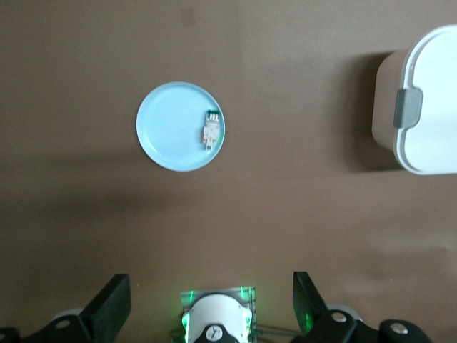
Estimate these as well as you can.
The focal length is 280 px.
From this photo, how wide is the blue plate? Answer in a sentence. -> The span of the blue plate from edge to edge is 0.184 m.
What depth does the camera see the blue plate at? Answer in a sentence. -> The blue plate lies at roughly 0.582 m from the camera.
